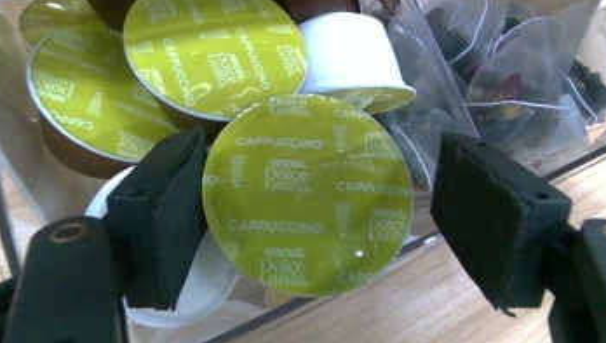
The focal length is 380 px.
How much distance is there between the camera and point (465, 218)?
8.6cm

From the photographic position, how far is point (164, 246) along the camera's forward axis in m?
0.072

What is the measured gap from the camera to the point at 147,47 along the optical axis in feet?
0.326

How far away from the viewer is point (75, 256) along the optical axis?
62 mm

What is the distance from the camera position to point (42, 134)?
0.370 feet

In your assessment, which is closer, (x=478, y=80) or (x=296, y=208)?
(x=296, y=208)

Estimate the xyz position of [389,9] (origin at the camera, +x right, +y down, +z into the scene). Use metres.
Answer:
(0.038, -0.071, 0.163)

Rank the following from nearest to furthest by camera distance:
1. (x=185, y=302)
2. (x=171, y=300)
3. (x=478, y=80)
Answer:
(x=171, y=300) < (x=185, y=302) < (x=478, y=80)

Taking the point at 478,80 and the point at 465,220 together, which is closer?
the point at 465,220

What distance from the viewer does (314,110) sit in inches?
3.62

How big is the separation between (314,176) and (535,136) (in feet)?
0.361

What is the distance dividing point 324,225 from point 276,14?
74mm

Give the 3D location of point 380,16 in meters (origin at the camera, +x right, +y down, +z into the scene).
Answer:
(0.034, -0.068, 0.164)

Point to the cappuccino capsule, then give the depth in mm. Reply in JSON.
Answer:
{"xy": [307, 194], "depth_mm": 84}

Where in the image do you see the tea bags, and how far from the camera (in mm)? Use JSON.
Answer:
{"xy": [521, 77], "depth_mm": 147}

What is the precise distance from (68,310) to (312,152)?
56mm

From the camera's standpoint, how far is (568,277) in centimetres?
6.5

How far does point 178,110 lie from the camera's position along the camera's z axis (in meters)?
0.097

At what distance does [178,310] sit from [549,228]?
3.34 inches
